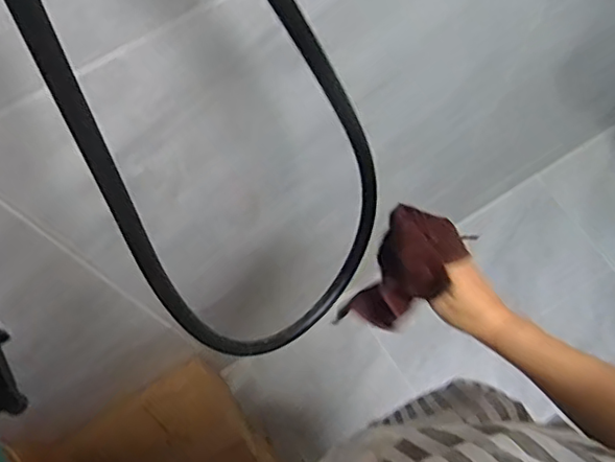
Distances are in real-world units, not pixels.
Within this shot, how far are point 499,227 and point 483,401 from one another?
101.5 cm

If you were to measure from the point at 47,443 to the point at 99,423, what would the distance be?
3.60 inches

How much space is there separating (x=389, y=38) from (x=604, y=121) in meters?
0.938

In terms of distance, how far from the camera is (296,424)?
1.383m

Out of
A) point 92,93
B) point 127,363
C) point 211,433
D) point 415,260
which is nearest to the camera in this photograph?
point 92,93

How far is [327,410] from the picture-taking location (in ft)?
4.630

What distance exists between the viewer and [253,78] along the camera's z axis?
52.4 cm

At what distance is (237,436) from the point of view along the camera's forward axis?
119.3cm

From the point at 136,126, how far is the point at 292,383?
3.383ft

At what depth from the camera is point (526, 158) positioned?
1.610 metres

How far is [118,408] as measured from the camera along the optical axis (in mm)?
1138

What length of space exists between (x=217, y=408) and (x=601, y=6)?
3.818 ft

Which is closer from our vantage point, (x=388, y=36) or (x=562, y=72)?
(x=388, y=36)

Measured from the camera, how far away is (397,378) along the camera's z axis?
1.436 m

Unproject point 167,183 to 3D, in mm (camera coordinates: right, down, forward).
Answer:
(-131, -45, 574)

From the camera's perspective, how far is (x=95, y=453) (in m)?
1.123

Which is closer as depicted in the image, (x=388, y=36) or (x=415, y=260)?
(x=415, y=260)

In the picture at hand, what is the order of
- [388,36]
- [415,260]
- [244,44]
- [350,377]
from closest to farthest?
[244,44], [415,260], [388,36], [350,377]

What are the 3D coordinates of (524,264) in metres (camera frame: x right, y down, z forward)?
(0.543, 0.085, 1.529)

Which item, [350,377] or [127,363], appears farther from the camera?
[350,377]

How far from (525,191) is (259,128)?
3.794ft

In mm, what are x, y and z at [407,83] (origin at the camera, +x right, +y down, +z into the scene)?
(151, -222, 918)

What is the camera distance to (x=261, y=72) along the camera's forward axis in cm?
52.2
